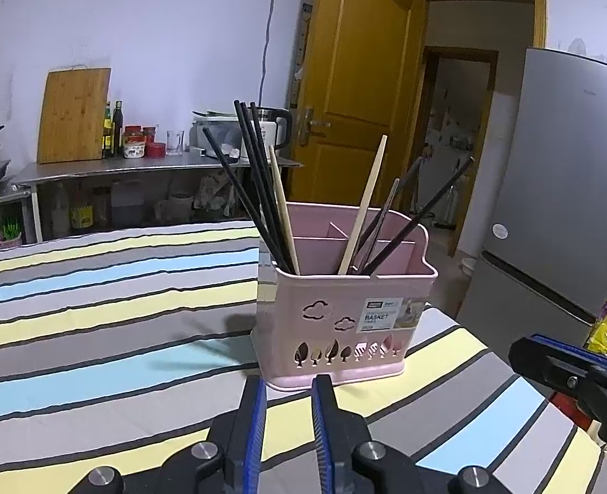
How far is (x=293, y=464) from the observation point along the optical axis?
0.201 metres

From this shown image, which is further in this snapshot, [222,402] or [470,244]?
[470,244]

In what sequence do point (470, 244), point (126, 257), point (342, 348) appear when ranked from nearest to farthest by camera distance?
point (342, 348), point (126, 257), point (470, 244)

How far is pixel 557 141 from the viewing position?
2.629ft

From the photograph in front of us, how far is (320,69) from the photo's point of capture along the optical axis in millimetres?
1466

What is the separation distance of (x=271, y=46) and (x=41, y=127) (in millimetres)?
1240

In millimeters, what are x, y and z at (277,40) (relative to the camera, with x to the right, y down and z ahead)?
(-129, -1165, 1644)

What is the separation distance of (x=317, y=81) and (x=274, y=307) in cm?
149.1

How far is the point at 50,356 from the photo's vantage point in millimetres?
248

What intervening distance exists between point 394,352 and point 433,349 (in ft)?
0.258

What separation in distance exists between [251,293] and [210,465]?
0.358 meters

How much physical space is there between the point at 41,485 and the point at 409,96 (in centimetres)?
220.6

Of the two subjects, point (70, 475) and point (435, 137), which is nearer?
point (70, 475)

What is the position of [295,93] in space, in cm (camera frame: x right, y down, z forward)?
(-3.7, -85.6, 174.3)

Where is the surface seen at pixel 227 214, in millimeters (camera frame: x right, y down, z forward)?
(-385, -170, 1705)

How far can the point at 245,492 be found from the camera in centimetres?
6.1

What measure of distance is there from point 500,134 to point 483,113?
251mm

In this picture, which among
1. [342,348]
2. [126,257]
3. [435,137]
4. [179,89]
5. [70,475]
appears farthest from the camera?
[435,137]

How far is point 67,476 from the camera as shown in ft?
0.482

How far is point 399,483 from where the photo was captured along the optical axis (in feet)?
0.192

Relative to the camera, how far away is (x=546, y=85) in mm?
792

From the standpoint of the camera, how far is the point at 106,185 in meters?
1.334

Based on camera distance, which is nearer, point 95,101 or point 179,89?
point 95,101
